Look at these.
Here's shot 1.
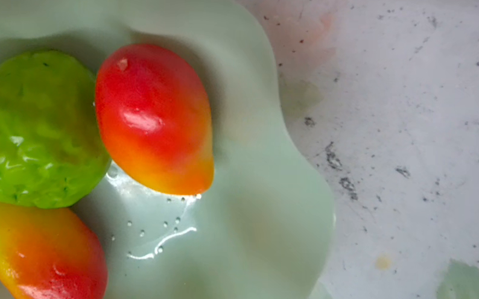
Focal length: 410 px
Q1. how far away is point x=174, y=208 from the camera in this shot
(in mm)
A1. About 231 millimetres

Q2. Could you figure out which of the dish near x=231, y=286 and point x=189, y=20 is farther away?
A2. The dish near x=231, y=286

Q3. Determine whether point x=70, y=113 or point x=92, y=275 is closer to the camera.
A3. Point x=70, y=113

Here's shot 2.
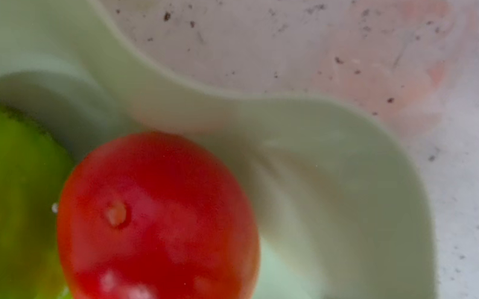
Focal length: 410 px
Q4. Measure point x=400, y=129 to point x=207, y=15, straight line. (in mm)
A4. About 70 millimetres

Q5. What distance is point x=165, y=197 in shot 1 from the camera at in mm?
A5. About 229 millimetres

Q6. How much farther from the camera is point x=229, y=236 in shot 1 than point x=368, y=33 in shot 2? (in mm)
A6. 99 millimetres

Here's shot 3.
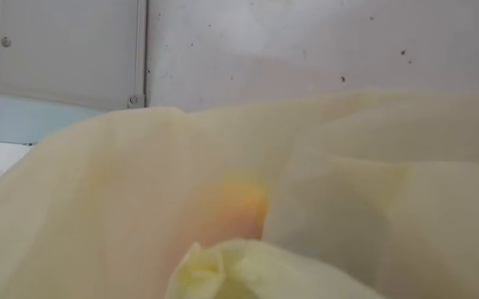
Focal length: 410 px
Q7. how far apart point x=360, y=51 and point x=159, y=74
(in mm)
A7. About 154 millimetres

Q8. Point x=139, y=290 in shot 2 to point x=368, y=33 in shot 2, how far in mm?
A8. About 91 millimetres

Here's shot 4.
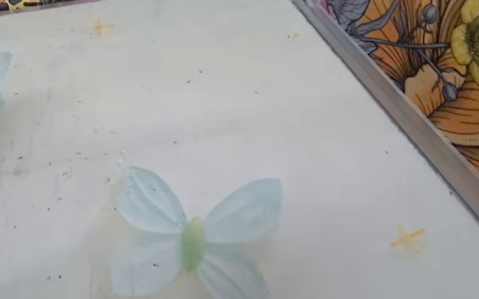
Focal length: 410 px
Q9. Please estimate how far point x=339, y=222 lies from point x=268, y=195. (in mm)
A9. About 43 millimetres

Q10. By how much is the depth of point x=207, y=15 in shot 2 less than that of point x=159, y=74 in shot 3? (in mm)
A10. 172 millimetres

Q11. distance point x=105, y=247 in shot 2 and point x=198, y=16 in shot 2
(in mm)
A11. About 69 millimetres

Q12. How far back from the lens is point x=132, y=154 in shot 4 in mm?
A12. About 281 millimetres

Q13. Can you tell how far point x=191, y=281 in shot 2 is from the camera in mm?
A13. About 85 millimetres

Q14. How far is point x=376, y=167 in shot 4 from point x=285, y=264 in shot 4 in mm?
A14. About 97 millimetres

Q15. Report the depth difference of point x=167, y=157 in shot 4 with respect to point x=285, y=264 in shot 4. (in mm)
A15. About 40 millimetres

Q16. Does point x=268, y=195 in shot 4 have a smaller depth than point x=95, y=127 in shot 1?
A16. No

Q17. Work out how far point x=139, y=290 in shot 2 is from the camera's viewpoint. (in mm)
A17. About 83 millimetres

